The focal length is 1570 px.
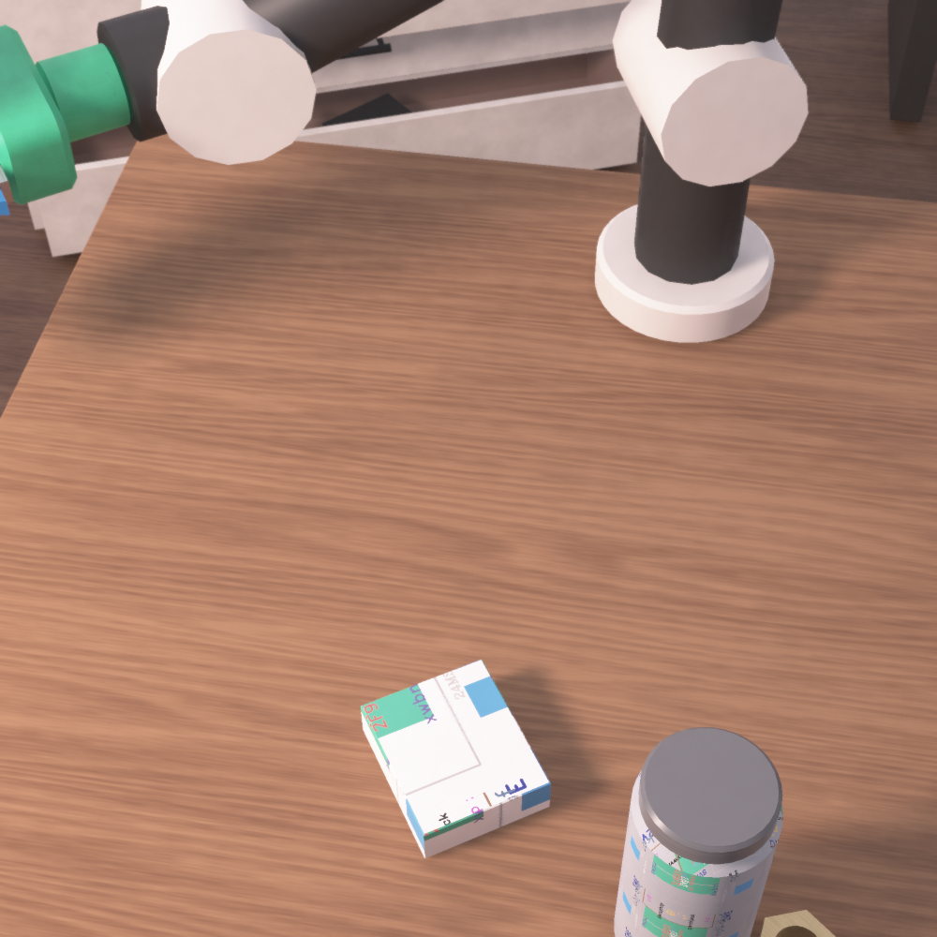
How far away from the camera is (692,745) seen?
719mm

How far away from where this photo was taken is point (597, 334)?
3.661ft

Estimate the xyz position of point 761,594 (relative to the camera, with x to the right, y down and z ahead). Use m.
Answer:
(0.180, 0.077, 0.964)

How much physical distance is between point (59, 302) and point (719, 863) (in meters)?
0.674

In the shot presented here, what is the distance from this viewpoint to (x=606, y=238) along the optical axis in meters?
1.131

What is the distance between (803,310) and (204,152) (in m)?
0.442

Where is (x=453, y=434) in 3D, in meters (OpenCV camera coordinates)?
(-0.010, -0.023, 1.054)

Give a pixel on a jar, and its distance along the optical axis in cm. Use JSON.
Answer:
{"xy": [699, 838], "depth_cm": 68.9}

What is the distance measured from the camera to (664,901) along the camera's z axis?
72.8 centimetres

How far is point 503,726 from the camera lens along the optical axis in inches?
34.36

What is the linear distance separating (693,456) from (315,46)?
35.7 cm

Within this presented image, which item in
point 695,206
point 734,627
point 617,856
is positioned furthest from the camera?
point 695,206

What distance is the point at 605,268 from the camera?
1.112 metres

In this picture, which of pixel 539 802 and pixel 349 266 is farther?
pixel 349 266

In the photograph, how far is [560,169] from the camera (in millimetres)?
1239

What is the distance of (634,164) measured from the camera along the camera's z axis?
2.201 metres

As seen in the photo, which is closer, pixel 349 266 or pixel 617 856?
pixel 617 856
